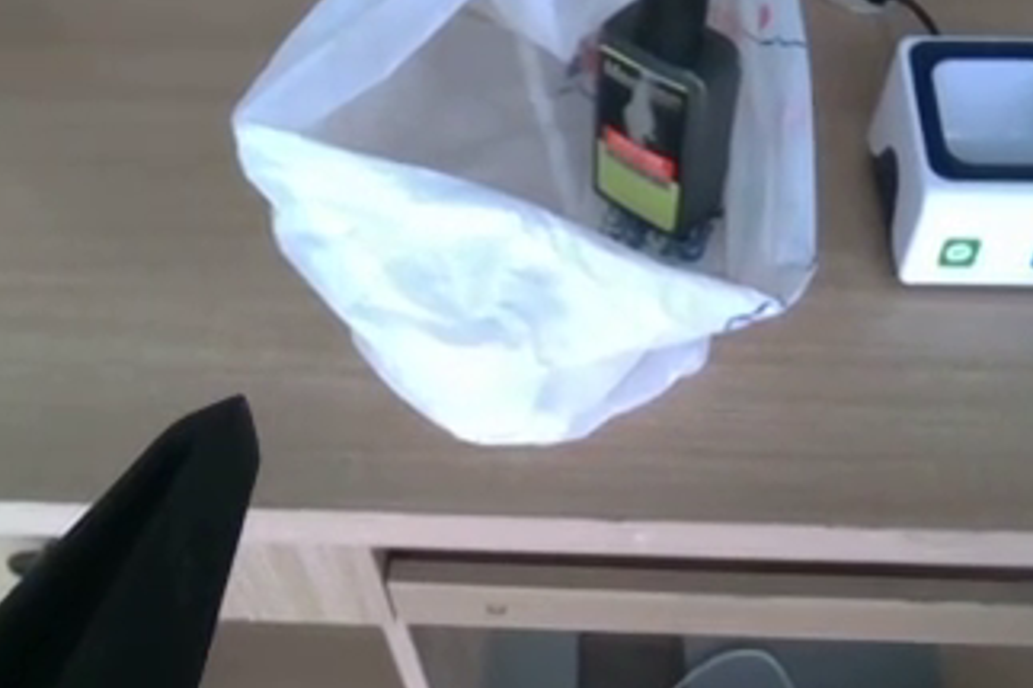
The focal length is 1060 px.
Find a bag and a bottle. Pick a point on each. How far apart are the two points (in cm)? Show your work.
Bag: pixel (382, 174), depth ≈ 36.3 cm
Bottle: pixel (666, 56), depth ≈ 45.2 cm
Difference across the image ≈ 13.2 cm
Depth difference = 45.2 − 36.3 = 8.9 cm
Straight-line distance = √(difference across the image² + depth difference²) = √(13.2² + 8.9²) = 15.9 cm
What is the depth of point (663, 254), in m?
0.519
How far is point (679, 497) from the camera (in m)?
0.447
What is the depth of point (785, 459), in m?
0.458
